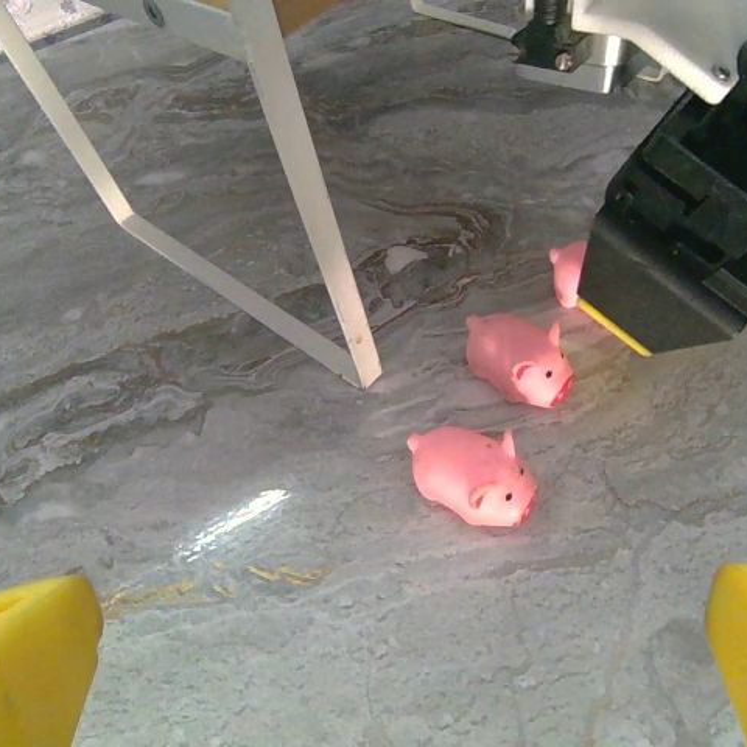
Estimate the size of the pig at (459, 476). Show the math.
Actual size ≈ 4.4 cm
Endpoints: (414, 476), (534, 476)
Size in pixels = 534 - 414 = 120 px
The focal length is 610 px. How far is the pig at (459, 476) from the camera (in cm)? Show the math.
Depth = focal length * actual size / size in pixels = 610 * 4.4 / 120 = 22.4 cm
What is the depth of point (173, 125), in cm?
42.2
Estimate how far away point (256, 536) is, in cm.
24.1
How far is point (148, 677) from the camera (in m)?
0.215
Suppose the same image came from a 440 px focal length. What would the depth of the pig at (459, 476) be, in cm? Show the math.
Depth = focal length * actual size / size in pixels = 440 * 4.4 / 120 = 16.1 cm
